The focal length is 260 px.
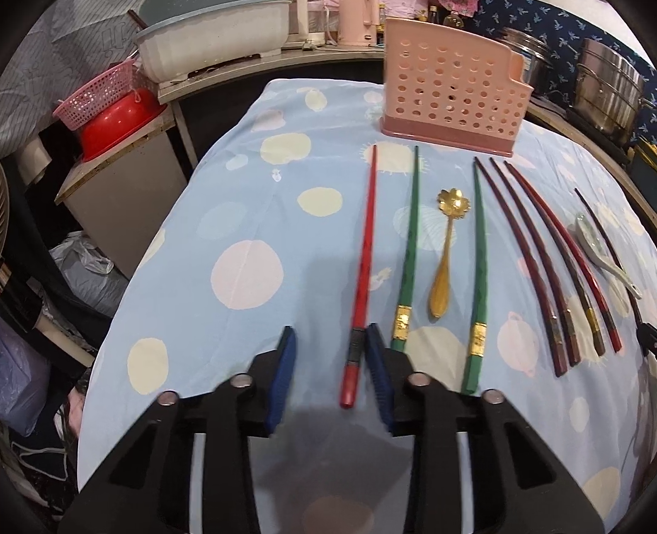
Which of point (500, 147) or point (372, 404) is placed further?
point (500, 147)

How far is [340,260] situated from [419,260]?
51 millimetres

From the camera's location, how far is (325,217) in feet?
0.588

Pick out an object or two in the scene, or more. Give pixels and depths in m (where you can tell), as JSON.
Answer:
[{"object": "gold flower spoon", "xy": [445, 254], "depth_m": 0.160}, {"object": "white basin", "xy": [213, 42]}, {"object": "pink perforated utensil holder", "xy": [453, 105], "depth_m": 0.218}, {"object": "red chopstick", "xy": [364, 262], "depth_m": 0.156}]

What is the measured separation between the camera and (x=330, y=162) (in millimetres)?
222

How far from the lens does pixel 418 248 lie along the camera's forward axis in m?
0.163

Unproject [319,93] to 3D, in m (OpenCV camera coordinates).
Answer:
(-0.013, -0.256, 0.315)

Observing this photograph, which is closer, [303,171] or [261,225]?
[261,225]

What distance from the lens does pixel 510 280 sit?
14.5 centimetres

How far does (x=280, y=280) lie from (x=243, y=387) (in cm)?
8.0

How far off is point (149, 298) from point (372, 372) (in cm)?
14.5

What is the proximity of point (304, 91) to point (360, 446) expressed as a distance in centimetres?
45.3

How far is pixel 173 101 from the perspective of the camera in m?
0.387

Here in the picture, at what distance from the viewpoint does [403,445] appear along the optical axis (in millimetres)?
91

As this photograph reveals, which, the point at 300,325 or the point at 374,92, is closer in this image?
the point at 300,325

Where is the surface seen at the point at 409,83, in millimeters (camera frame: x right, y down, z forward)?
(88, -198, 214)

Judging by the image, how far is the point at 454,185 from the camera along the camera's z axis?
0.206 metres

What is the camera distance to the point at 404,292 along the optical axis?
5.52 inches
